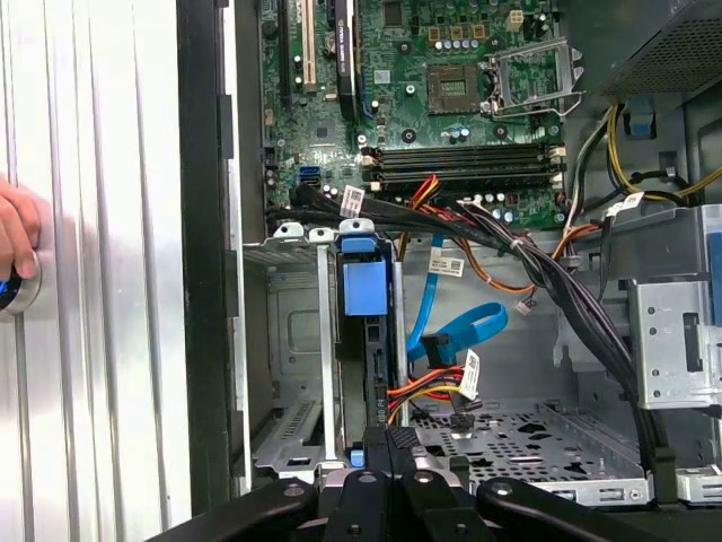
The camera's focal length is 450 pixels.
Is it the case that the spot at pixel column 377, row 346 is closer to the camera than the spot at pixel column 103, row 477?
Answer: yes
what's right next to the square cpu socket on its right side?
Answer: An open silver metal retention frame with a wire lever is just right of the socket.
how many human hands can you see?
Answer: There is one human hand, partly in view at the left edge.
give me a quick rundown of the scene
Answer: An open desktop computer case shows a green motherboard at the top, with bundled cables and metal drive bays below. Ribbed silver metal runs down the left side, and a black gripper comes in from the bottom.
